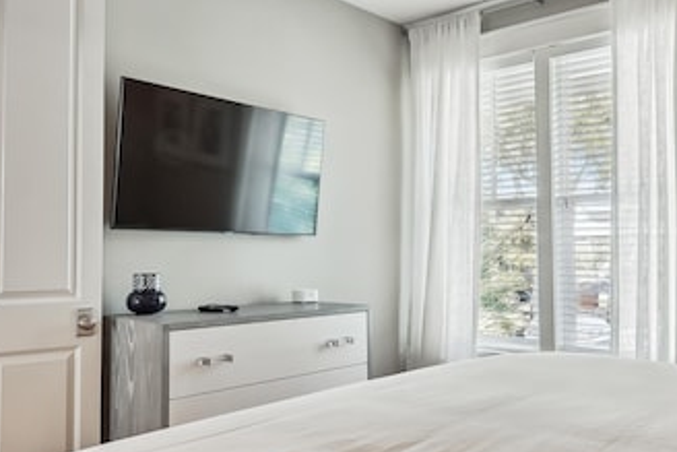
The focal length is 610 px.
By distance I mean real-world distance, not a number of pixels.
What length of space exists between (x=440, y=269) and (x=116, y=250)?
1.88m

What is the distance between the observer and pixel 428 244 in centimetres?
393

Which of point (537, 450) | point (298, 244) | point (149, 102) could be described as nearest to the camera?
point (537, 450)

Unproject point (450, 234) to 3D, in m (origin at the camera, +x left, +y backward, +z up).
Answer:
(-0.73, -3.85, -0.06)

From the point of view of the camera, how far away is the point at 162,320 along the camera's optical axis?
8.68 feet

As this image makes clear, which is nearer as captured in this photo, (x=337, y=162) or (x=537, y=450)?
(x=537, y=450)

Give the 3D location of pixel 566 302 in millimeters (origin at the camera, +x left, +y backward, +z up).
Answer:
(-1335, -3360, -444)

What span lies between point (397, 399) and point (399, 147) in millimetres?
2953

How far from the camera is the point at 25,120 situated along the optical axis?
266cm

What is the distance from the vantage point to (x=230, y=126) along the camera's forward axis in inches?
132

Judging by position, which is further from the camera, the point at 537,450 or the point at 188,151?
the point at 188,151

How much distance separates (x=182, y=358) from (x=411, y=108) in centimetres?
244

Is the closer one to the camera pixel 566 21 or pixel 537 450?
pixel 537 450

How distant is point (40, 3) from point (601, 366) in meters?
2.58

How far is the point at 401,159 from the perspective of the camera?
4.29 metres

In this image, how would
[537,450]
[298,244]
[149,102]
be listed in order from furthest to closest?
[298,244], [149,102], [537,450]

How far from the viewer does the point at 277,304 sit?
3.54 meters

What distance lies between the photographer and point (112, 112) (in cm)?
303

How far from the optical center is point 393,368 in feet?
13.6

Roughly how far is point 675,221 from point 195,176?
2419 mm

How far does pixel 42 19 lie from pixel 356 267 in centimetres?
210

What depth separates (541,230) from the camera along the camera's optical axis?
3513 millimetres

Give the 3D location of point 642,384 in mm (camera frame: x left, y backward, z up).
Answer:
(-888, -1621, -462)
